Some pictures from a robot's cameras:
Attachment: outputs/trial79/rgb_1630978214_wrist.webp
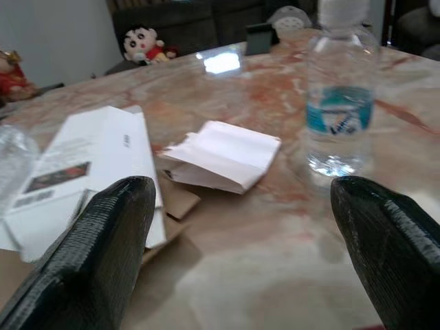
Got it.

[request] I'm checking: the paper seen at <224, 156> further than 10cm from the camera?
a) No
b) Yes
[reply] b)
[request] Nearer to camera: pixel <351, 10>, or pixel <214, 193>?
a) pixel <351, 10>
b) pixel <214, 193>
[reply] a)
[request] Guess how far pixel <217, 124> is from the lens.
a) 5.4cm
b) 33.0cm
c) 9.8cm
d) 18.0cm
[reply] b)
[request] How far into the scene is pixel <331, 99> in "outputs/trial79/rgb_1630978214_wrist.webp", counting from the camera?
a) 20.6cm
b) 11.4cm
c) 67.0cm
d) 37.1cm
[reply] a)
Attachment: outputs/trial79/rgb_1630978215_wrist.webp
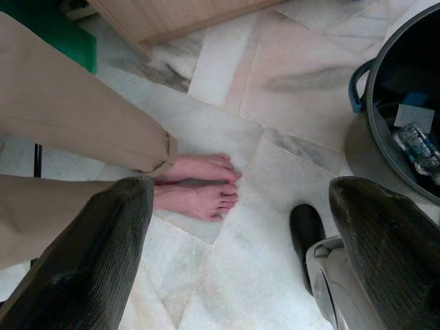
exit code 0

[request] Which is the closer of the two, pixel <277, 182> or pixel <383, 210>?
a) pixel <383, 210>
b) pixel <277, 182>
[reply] a)
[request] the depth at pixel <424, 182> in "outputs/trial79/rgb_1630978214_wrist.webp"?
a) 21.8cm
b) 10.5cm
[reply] a)
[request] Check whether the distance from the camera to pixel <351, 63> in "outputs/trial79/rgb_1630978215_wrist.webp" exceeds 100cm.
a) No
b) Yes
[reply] a)
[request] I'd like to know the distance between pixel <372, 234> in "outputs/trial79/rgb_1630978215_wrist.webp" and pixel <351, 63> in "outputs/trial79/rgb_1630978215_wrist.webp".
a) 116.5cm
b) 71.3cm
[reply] b)
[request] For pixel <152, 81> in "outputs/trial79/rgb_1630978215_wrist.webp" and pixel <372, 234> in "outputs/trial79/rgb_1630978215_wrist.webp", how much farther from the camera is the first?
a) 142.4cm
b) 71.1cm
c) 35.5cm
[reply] b)
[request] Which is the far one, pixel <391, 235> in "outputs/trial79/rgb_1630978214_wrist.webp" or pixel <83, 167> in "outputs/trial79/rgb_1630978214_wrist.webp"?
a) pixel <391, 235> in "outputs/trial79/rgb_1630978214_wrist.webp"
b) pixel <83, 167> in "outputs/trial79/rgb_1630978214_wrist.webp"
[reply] b)
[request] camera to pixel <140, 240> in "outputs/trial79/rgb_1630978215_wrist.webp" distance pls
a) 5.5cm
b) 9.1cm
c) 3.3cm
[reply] b)
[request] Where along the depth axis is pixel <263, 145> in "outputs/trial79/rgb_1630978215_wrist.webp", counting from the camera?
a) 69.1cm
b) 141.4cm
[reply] a)
